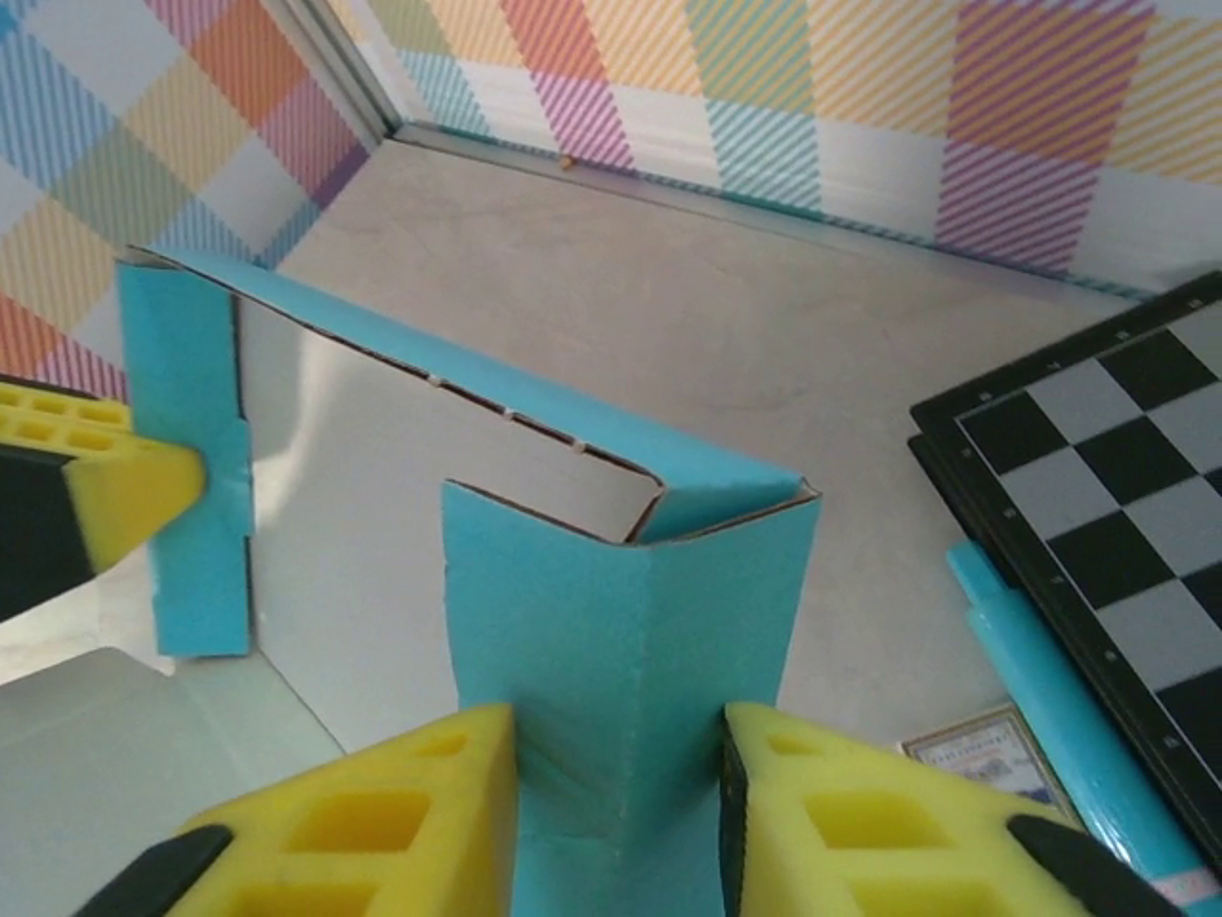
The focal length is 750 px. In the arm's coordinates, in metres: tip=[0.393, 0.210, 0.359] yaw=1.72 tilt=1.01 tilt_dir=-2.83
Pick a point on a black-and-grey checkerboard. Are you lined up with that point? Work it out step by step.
Black-and-grey checkerboard: pixel (1079, 453)
Going straight down, the gripper lands at: (614, 744)
Error right in the picture ≈ 0.175 m
Error up in the picture ≈ 0.180 m
Picture right, in the arm's axes = (cos(yaw), sin(yaw)) = (cos(1.72), sin(1.72)) = (-0.149, 0.989)
Picture up, in the arm's axes = (-sin(yaw), cos(yaw)) = (-0.989, -0.149)
Move = error right × picture right + error up × picture up = 0.175 × (-0.149, 0.989) + 0.180 × (-0.989, -0.149) = (-0.204, 0.146) m
Target = tip + move = (0.393, 0.210) + (-0.204, 0.146) = (0.189, 0.356) m
Length of the move = √((-0.204)² + 0.146²) = 0.251 m
Lined up (within 0.02 m)? 0.251 ≥ 0.02, so no
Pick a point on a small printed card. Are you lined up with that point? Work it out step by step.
Small printed card: pixel (990, 749)
Going straight down, the gripper lands at: (614, 744)
Error right in the picture ≈ 0.102 m
Error up in the picture ≈ 0.043 m
Picture right, in the arm's axes = (cos(yaw), sin(yaw)) = (cos(1.72), sin(1.72)) = (-0.149, 0.989)
Picture up, in the arm's axes = (-sin(yaw), cos(yaw)) = (-0.989, -0.149)
Move = error right × picture right + error up × picture up = 0.102 × (-0.149, 0.989) + 0.043 × (-0.989, -0.149) = (-0.058, 0.094) m
Target = tip + move = (0.393, 0.210) + (-0.058, 0.094) = (0.335, 0.304) m
Length of the move = √((-0.058)² + 0.094²) = 0.110 m
Lined up (within 0.02 m)? 0.110 ≥ 0.02, so no
